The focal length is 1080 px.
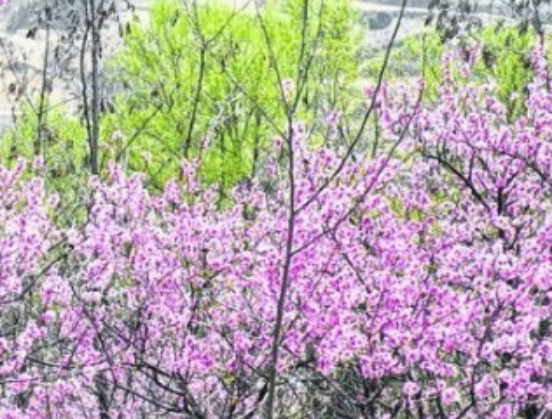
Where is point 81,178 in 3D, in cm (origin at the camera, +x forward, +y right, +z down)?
(829, -150, -24)

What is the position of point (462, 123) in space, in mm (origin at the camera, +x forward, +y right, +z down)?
(6537, 1075, -503)

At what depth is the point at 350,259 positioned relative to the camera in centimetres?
598

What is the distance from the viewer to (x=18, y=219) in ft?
17.9

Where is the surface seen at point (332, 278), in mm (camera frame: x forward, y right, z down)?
(5812, 296, 366)

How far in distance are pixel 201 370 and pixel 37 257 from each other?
1088 millimetres

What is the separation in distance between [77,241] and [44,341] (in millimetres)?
717

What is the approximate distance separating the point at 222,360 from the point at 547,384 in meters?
1.68

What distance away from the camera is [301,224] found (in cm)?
606

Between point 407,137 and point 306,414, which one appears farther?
point 407,137

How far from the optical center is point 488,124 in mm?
6600

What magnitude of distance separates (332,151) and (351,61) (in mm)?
15497

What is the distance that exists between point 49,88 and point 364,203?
3.78 metres

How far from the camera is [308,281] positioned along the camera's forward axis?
18.8 feet

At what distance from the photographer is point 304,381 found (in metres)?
5.61

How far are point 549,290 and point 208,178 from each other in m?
14.5

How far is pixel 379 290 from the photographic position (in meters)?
5.64

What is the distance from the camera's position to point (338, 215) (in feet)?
19.3

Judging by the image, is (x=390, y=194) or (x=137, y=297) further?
(x=390, y=194)

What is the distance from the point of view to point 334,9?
2317 cm
